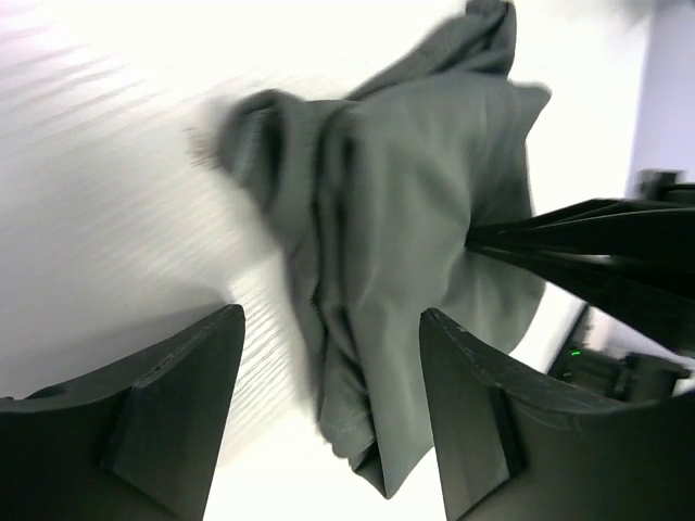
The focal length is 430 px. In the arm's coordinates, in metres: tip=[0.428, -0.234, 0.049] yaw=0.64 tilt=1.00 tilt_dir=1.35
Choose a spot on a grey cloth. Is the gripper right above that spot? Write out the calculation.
Grey cloth: at (370, 183)
Spot straight below the gripper: (286, 300)
Error right in the image ≈ 0.018 m
Error up in the image ≈ 0.045 m
Image right, in the arm's axes = (cos(yaw), sin(yaw)) = (cos(0.64), sin(0.64)) = (0.802, 0.597)
Image up, in the arm's axes = (-sin(yaw), cos(yaw)) = (-0.597, 0.802)
Move = error right × image right + error up × image up = 0.018 × (0.802, 0.597) + 0.045 × (-0.597, 0.802) = (-0.012, 0.047) m
New position = tip + move = (0.428, -0.234) + (-0.012, 0.047) = (0.416, -0.187) m
Length of the move = √((-0.012)² + 0.047²) = 0.049 m
Lined up (within 0.02 m)? 0.049 ≥ 0.02, so no
